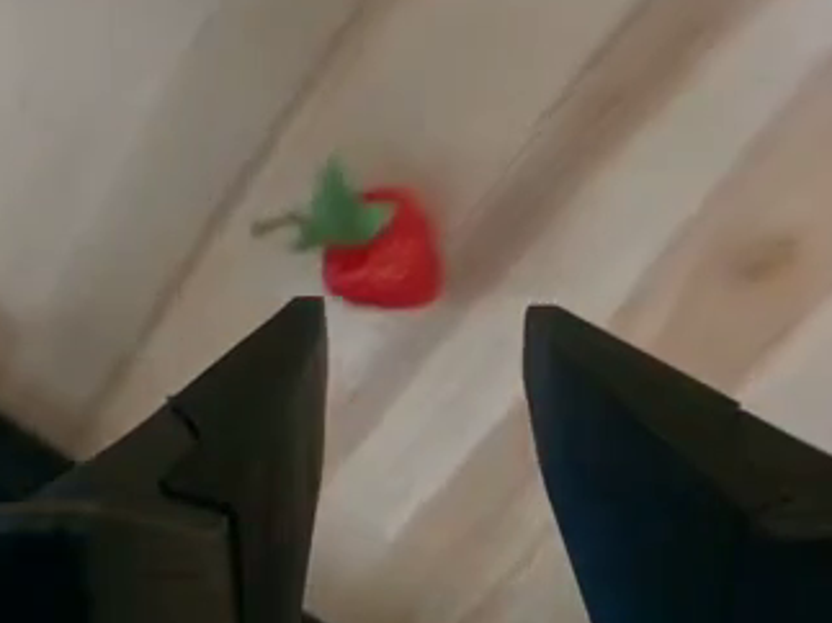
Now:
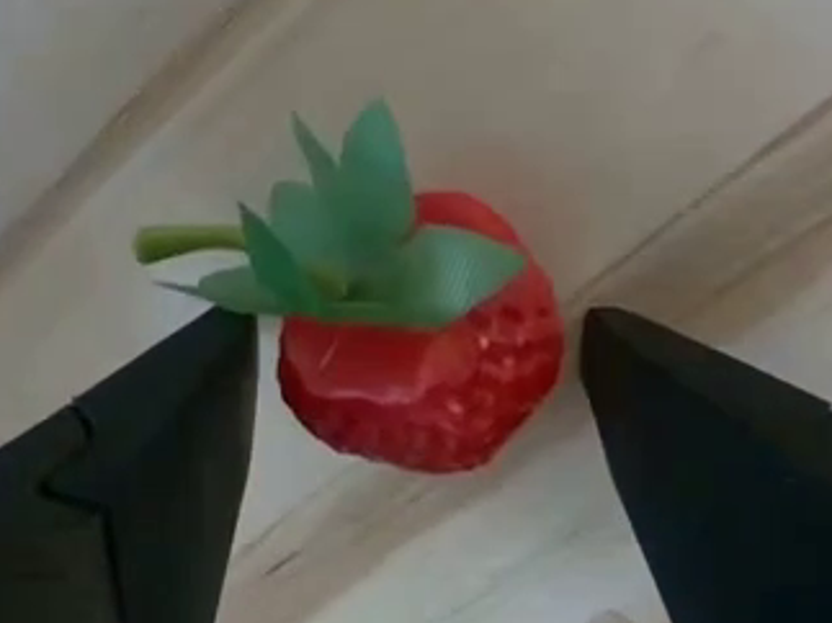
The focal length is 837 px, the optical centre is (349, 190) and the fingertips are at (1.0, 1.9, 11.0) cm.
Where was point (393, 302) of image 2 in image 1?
[353, 236]
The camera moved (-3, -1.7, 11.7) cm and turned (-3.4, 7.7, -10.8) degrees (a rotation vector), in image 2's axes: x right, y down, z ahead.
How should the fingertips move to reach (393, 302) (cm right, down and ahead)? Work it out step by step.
Same point in image 1: (353, 236)
Lens distortion: small
With the camera's turn undone = (353, 236) rotated by (3.4, -7.7, 10.8) degrees = (237, 176)
Parallax in x = 237 - 393 = -156 px
Pixels from centre = 237 - 349 = -112 px
Depth = (focal length · move right - pixels from centre · move ahead) / parallax = (837 · (-3) - (-112) · 11.7) / (-156) = (-2511 - (-1310.4)) / (-156) = -1200.6 / (-156) = 7.7 cm
Right of the camera = (x - centre x) · depth / focal length = (393 - 349) · 7.7 / 837 = 0.4 cm
Down from the camera = (y - centre y) · depth / focal length = (302 - 190) · 7.7 / 837 = 1.0 cm
Offset = (right, down, depth) - fingertips = (0.4, 1.0, 7.7) - (1.0, 1.9, 11.0) = (-0.6, -0.9, -3.3) cm
Between the fingers? no
